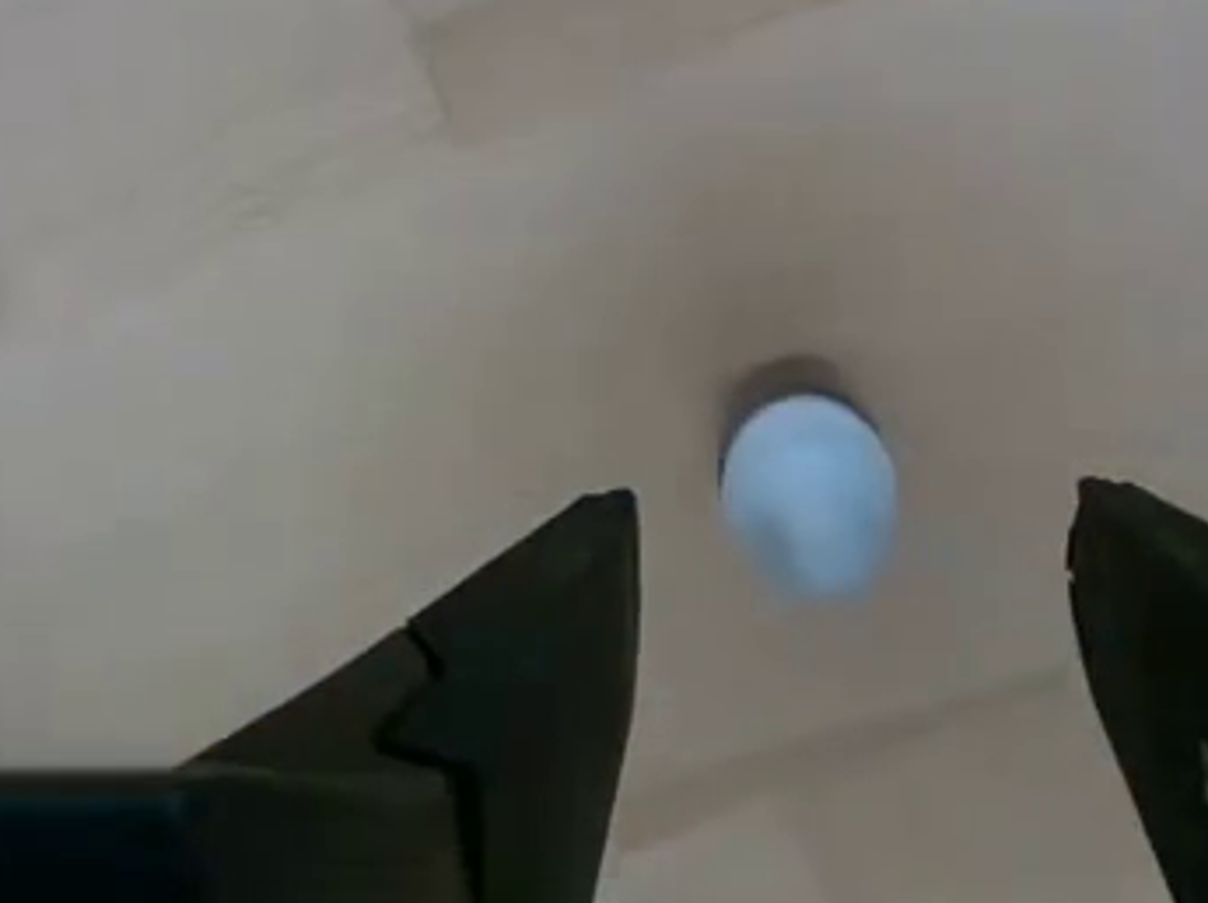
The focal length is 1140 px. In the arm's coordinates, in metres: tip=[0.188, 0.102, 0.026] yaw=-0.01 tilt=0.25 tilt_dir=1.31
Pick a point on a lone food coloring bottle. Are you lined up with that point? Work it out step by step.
Lone food coloring bottle: at (807, 491)
Spot straight below the gripper: (827, 476)
Gap right in the picture ≈ -0.003 m
Gap up in the picture ≈ -0.002 m
Picture right, in the arm's axes = (cos(yaw), sin(yaw)) = (cos(-0.01), sin(-0.01)) = (1.000, -0.010)
Picture up, in the arm's axes = (-sin(yaw), cos(yaw)) = (0.010, 1.000)
Move = gap right · picture right + gap up · picture up = -0.003 · (1.000, -0.010) + (-0.002) · (0.010, 1.000) = (-0.003, -0.002) m
New position = tip + move = (0.188, 0.102) + (-0.003, -0.002) = (0.185, 0.100) m
Distance to move = √((-0.003)² + (-0.002)²) = 0.004 m
Lined up (within 0.02 m)? 0.004 < 0.02, so yes
